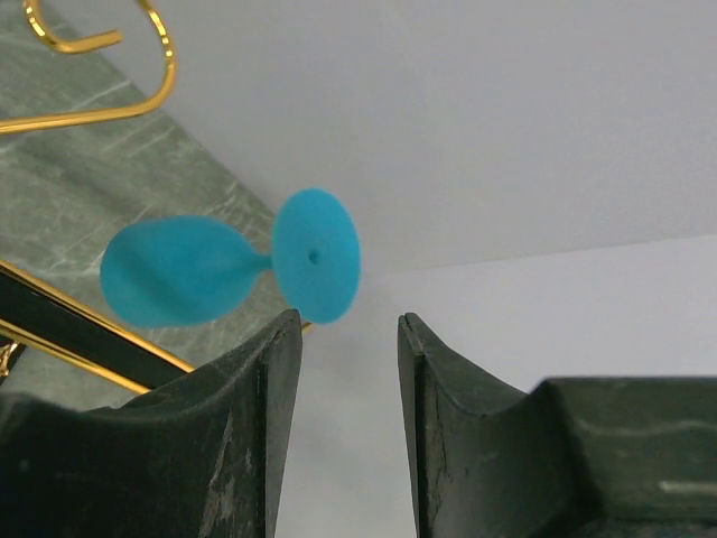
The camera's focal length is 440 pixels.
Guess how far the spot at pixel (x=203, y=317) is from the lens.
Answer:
0.291 metres from the camera.
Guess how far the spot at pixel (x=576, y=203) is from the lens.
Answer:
0.447 metres from the camera.
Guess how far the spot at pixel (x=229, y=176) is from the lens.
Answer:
0.563 metres from the camera.
